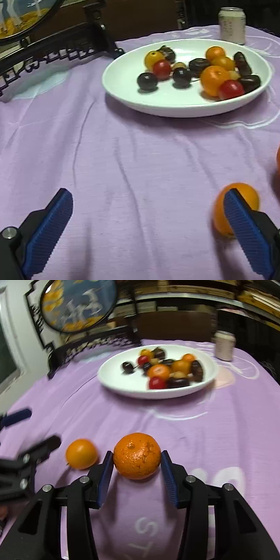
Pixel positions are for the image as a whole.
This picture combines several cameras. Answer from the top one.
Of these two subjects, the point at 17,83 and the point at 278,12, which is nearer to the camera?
the point at 17,83

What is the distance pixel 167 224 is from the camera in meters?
0.154

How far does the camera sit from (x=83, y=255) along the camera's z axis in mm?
143

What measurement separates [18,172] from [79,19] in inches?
40.48

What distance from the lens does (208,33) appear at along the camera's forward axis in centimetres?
51.1

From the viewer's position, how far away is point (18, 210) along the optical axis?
182 mm

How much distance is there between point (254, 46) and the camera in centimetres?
41.0

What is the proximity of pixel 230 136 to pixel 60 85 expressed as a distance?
1.121ft

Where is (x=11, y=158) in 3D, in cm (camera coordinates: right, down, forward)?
(-17.4, 2.6, 24.7)

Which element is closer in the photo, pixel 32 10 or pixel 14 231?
pixel 14 231

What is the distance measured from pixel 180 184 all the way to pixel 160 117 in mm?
103

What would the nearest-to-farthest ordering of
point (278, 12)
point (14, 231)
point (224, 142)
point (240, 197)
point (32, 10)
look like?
1. point (14, 231)
2. point (240, 197)
3. point (224, 142)
4. point (32, 10)
5. point (278, 12)

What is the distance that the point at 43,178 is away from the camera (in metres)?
0.211

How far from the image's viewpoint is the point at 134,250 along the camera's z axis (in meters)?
0.142

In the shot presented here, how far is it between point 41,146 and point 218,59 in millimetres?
279

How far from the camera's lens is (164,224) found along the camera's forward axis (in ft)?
0.508

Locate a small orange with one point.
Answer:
[247, 195]

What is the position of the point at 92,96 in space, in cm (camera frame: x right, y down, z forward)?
(-7.8, -7.1, 33.2)
